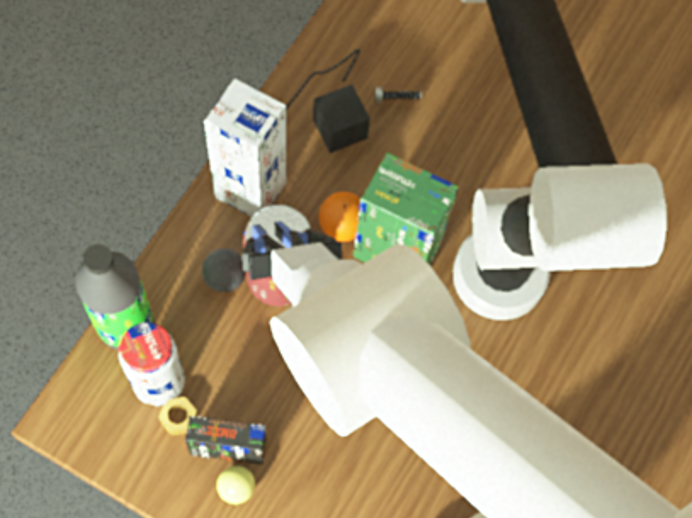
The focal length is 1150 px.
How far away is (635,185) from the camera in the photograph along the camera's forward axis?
3.229 feet

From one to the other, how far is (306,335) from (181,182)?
5.547 ft

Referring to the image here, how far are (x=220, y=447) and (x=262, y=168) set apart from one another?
1.073 feet

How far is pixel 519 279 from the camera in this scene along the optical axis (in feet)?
4.54

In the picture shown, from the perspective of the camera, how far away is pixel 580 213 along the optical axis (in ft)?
3.20

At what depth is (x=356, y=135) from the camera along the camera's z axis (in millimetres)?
1502

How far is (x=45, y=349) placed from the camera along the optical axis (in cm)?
235.2

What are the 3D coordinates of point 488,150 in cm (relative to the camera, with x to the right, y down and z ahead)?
(19.0, -14.4, 153.0)

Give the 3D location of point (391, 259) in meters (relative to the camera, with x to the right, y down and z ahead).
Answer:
(0.036, 0.000, 0.898)

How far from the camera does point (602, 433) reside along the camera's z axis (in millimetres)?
1391

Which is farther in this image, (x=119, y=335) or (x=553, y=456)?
(x=119, y=335)

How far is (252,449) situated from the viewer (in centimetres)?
128.7

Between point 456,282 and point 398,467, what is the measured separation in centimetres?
24.5

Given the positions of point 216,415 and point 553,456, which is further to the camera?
point 216,415

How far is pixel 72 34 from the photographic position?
2.63 metres

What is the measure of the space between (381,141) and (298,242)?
1.541ft
